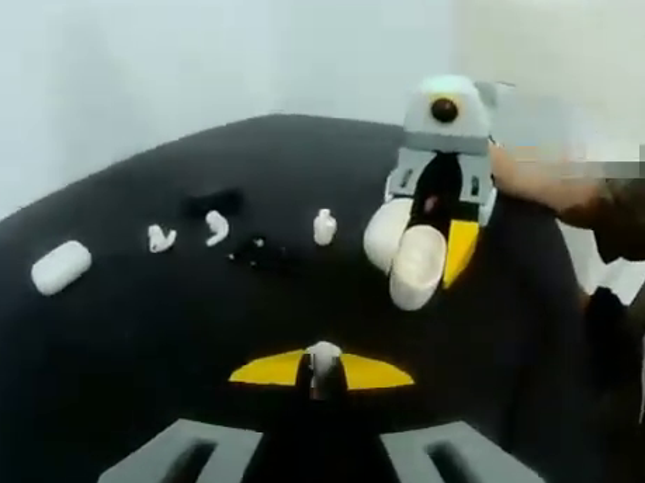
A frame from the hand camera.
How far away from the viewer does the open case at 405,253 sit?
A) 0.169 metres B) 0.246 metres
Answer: A
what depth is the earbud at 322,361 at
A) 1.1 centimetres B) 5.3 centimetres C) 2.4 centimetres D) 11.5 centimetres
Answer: D
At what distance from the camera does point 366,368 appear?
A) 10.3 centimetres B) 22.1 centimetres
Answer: A
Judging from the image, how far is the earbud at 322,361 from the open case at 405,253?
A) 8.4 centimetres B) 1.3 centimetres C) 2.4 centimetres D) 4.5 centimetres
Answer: A
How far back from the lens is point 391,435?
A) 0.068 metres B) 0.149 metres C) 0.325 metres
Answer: A
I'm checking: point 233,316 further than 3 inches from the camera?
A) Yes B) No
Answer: A
